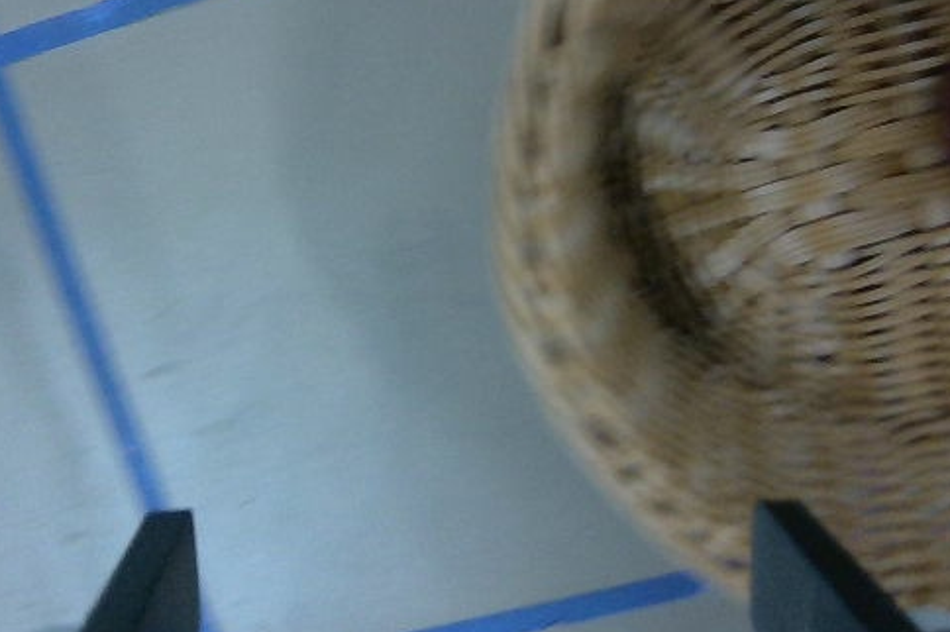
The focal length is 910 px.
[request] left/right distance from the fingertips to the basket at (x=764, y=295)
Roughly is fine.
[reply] Right by 10 cm
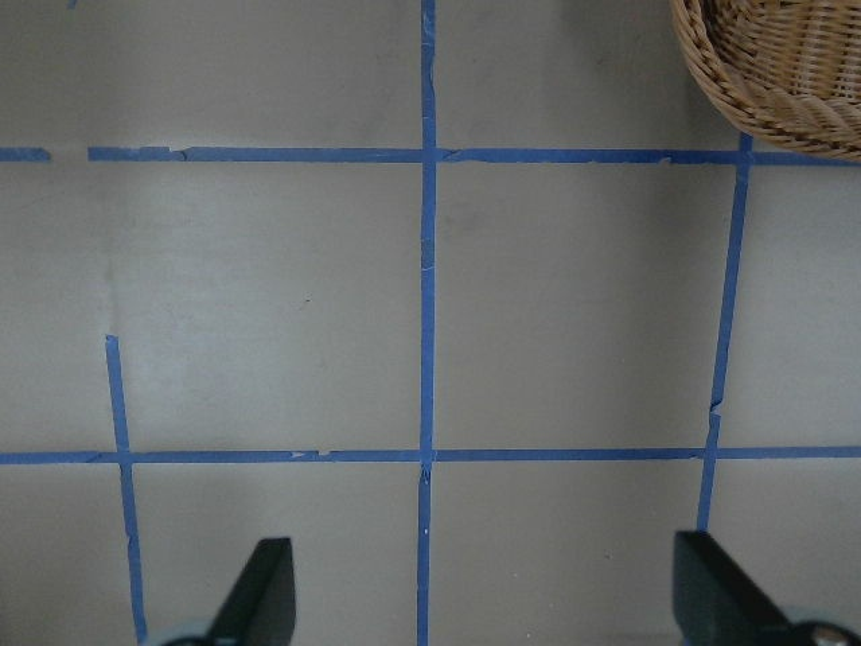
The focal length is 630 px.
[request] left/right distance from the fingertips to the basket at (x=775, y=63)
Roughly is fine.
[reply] Right by 23 cm
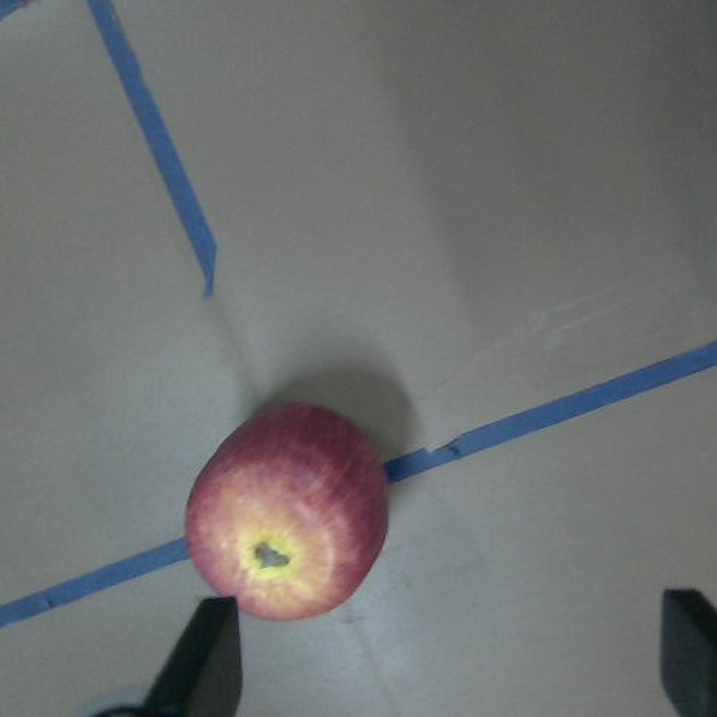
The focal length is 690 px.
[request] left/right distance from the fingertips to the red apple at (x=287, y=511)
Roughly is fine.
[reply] Left by 5 cm
